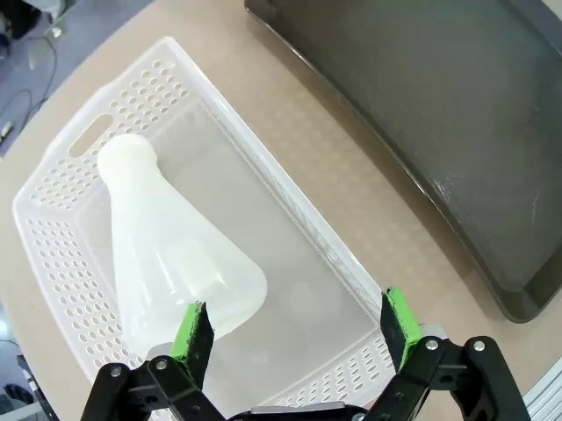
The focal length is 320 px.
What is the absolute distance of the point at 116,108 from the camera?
0.228 metres

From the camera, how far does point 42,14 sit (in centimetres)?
164.3

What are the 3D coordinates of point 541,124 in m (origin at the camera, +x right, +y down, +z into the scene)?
(0.250, -0.086, 0.224)

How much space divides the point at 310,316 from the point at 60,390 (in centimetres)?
31.9

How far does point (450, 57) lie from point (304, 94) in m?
0.147

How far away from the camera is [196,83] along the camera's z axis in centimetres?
21.5

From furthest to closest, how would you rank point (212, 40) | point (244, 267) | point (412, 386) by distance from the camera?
point (212, 40) > point (244, 267) > point (412, 386)

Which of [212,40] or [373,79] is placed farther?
[212,40]

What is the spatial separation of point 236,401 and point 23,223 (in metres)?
0.248

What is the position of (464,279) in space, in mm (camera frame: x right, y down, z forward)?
(149, 53, 227)

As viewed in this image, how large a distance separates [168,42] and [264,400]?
0.296 metres

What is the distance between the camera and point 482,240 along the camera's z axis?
22.4 cm

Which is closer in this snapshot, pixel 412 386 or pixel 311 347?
pixel 412 386

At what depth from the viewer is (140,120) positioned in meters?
0.258

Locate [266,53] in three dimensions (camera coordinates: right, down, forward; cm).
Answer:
(-1.4, -15.2, 27.5)

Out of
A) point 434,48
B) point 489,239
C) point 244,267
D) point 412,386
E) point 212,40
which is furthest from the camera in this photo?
point 212,40

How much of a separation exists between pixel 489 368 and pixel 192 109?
28.8cm

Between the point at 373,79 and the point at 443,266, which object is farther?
the point at 373,79

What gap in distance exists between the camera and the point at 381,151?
0.817 ft

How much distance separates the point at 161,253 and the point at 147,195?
0.150 feet

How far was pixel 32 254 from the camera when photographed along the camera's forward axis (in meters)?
0.211

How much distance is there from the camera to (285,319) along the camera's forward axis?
0.246 metres

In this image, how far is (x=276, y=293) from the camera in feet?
0.817
